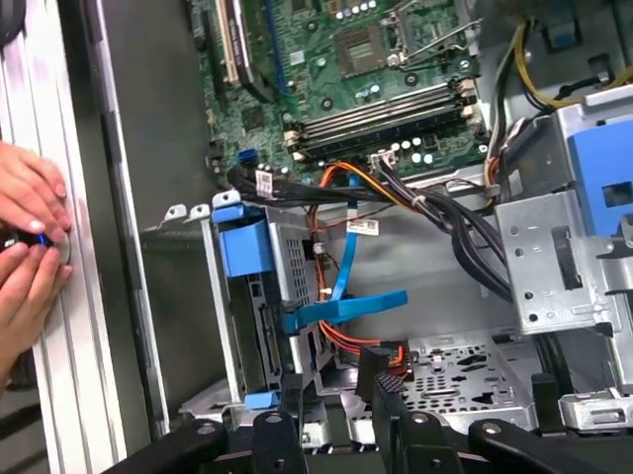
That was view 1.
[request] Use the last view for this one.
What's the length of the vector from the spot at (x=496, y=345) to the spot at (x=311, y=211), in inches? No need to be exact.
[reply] Close to 7 in.
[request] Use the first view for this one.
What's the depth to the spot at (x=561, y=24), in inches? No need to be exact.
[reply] Depth: 12 in.
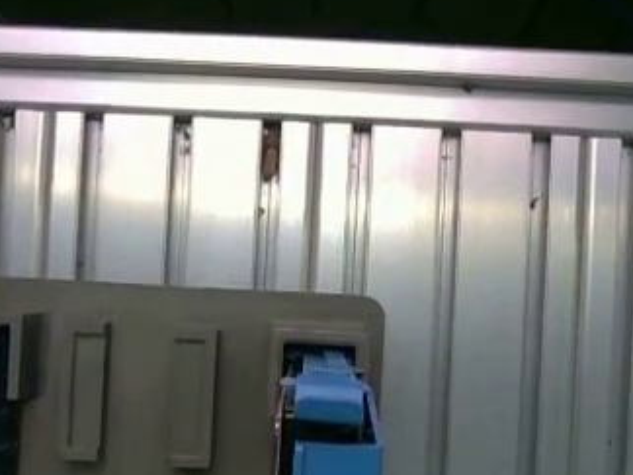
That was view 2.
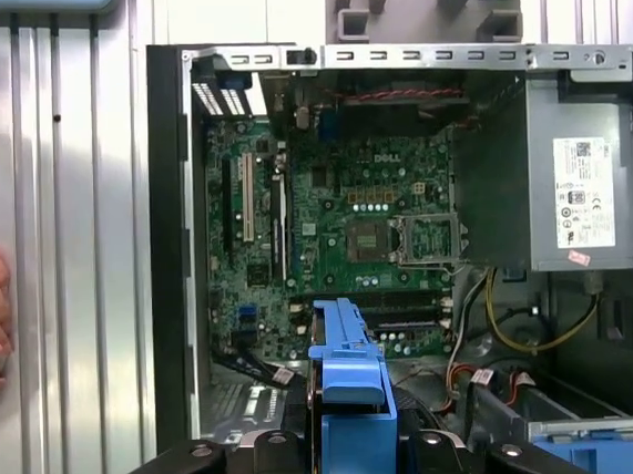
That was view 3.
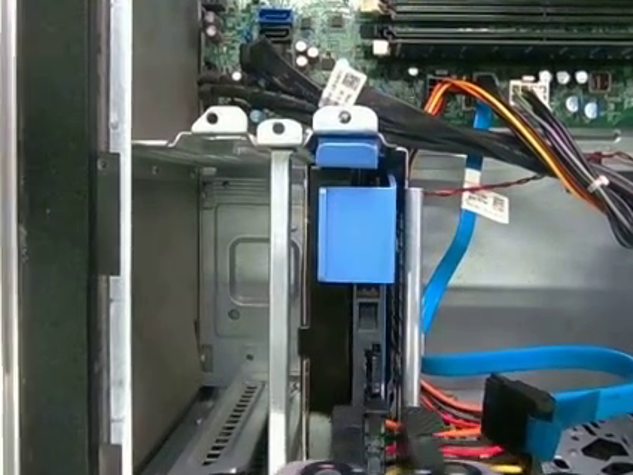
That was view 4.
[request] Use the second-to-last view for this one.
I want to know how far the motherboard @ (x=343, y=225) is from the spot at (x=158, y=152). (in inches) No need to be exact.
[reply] They're about 8 in apart.
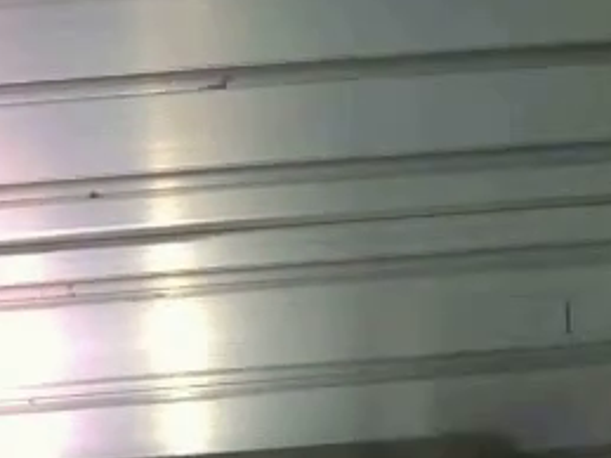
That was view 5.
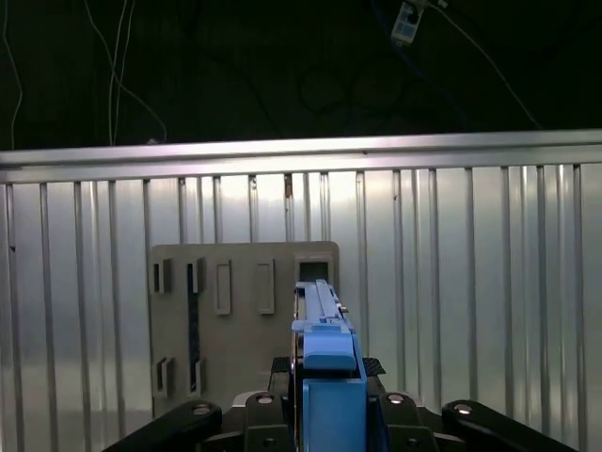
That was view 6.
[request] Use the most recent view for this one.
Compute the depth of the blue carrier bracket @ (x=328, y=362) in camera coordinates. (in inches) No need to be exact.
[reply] Close to 5 in.
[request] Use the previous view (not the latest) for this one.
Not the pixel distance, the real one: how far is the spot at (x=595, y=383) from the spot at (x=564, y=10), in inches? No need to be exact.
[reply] ~6 in
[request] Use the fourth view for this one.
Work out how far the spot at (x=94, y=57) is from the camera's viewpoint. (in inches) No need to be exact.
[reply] Close to 6 in.
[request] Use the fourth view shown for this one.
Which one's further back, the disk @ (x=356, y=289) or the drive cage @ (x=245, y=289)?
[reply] The drive cage is more distant.
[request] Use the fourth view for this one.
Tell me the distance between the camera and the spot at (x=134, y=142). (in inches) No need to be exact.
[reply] Maybe 6 in.
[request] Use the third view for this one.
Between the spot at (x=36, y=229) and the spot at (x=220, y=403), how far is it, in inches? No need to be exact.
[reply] Just about 10 in.
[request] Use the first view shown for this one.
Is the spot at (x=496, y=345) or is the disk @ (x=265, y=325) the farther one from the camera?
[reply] The spot at (x=496, y=345), I'd say.
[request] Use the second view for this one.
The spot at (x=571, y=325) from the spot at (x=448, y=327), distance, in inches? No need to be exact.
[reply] It's about 2 in.
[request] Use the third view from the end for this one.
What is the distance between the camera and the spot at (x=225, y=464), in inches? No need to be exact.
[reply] I'd say 9 in.
